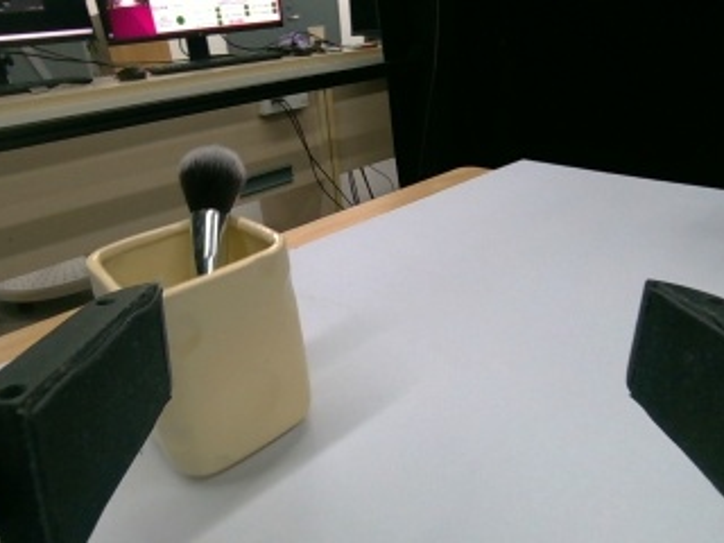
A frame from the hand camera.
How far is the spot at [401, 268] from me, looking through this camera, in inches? 17.6 in
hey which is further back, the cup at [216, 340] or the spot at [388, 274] The spot at [388, 274]
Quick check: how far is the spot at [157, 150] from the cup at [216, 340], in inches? 53.8 in
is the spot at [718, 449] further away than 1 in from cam Yep
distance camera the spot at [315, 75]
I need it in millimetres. 1307 mm
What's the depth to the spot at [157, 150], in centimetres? 141.1 cm
